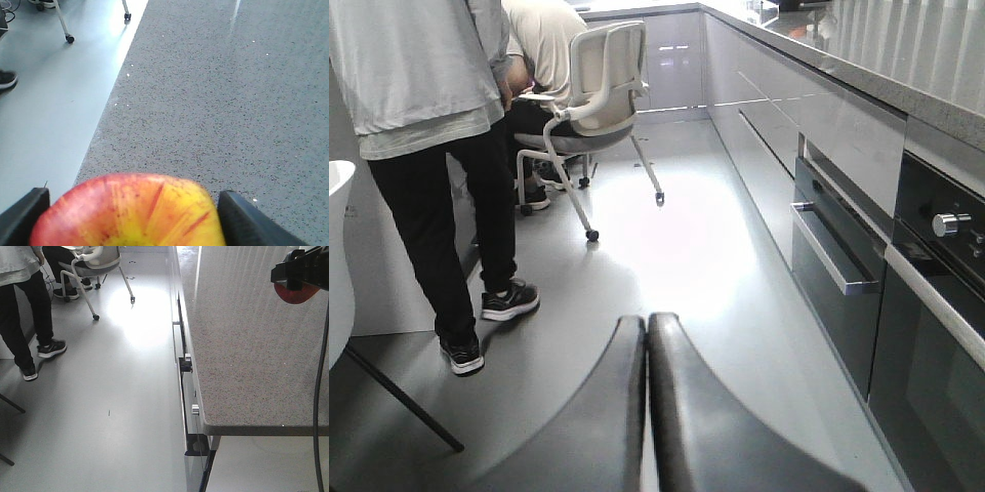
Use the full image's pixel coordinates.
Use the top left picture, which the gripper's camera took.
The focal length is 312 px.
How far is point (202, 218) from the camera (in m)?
0.096
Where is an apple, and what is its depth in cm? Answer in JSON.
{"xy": [133, 245], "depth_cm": 9.1}
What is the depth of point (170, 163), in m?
0.492
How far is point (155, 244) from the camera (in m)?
0.092
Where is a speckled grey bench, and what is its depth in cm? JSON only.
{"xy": [237, 87], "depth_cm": 61.0}
